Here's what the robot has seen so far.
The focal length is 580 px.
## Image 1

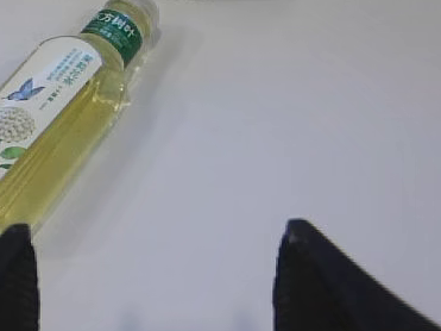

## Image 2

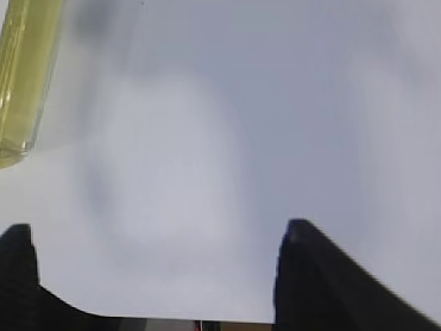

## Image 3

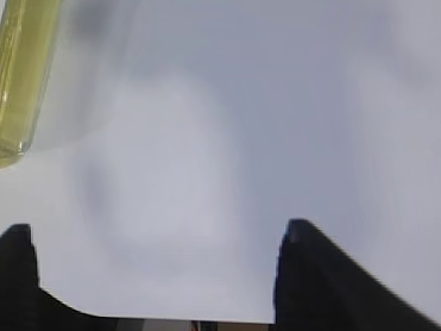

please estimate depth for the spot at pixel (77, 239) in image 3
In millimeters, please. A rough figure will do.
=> I'd estimate 325mm.
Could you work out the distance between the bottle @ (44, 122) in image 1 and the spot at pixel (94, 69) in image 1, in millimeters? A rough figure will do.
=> Around 50mm.
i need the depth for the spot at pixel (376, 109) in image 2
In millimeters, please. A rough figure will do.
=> It's 315mm away.
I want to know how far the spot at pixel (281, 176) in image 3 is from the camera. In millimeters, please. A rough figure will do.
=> About 320mm from the camera.
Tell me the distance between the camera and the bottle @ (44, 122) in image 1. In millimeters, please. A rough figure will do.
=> I'd estimate 328mm.
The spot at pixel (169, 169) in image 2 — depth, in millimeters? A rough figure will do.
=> Its depth is about 320mm.
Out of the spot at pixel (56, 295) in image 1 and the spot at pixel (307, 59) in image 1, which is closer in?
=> Should be the spot at pixel (56, 295) in image 1.
